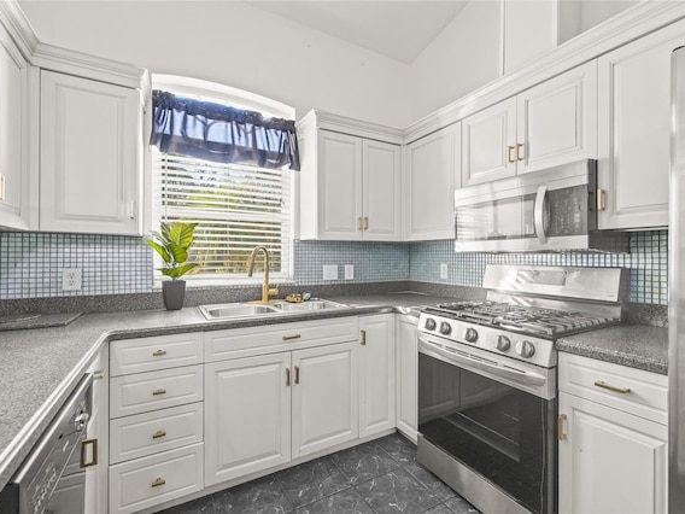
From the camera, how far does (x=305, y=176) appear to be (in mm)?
2829

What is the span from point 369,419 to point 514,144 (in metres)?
1.95

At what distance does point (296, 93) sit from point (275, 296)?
5.26 feet

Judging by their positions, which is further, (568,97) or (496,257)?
(496,257)

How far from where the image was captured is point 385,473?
2149 mm

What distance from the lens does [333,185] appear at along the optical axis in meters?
2.71

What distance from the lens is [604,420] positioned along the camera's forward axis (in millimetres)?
1349

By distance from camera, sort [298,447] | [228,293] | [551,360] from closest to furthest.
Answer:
[551,360] → [298,447] → [228,293]

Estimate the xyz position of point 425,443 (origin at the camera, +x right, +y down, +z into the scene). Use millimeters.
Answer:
(497, 1117, 2168)

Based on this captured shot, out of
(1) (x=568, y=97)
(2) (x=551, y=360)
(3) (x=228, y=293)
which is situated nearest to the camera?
(2) (x=551, y=360)

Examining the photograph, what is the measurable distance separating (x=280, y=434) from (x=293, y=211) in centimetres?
161

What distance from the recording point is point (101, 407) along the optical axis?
1662 millimetres

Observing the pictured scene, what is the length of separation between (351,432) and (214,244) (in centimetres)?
161

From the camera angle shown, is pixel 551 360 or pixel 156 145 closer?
pixel 551 360

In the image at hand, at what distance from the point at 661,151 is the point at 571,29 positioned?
102 centimetres

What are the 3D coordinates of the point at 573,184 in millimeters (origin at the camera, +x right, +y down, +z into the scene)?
(1112, -351, 1706)

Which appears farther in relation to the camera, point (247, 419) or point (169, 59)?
point (169, 59)

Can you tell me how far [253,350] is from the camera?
6.70 ft

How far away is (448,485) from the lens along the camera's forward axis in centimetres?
201

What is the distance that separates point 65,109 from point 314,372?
1910 millimetres

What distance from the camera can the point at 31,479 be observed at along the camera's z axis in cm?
76

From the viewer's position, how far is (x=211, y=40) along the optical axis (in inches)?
102

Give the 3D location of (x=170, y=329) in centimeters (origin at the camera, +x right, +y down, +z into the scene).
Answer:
(-84, 36, 184)
